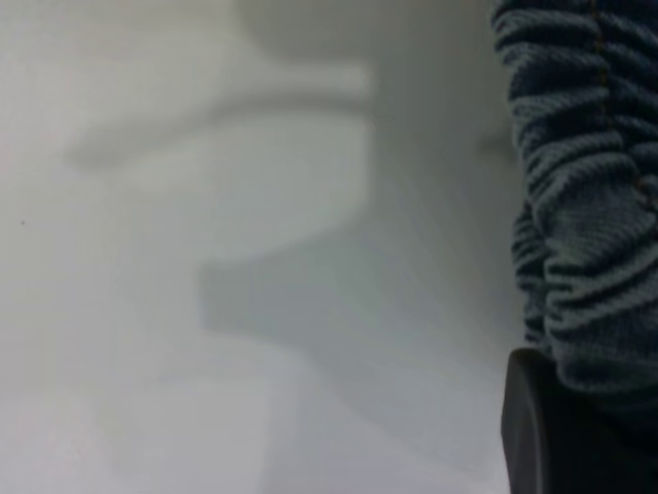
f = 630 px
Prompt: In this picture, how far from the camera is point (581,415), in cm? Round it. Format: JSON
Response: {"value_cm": 10}

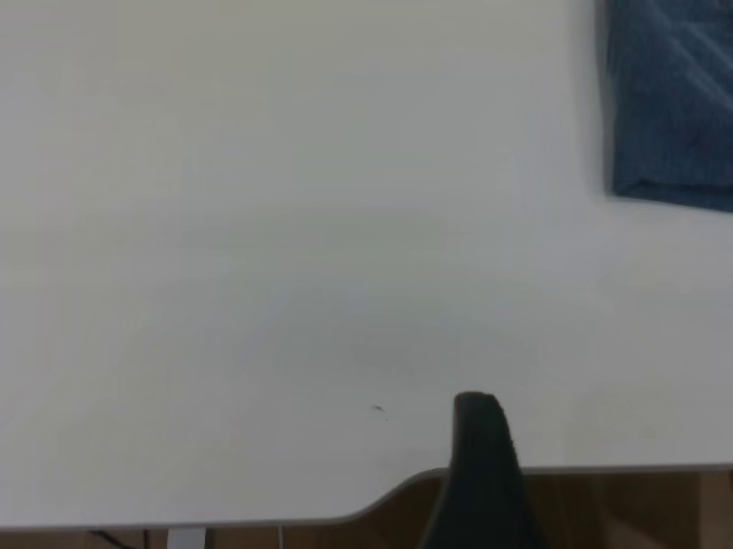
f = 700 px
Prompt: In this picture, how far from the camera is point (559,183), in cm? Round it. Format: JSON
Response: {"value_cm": 49}

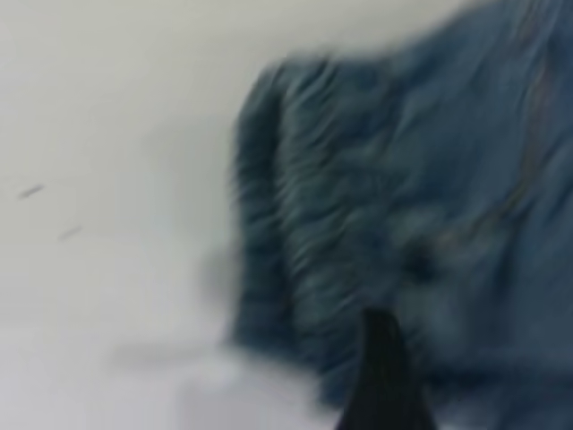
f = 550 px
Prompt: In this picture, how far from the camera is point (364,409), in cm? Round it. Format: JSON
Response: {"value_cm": 9}

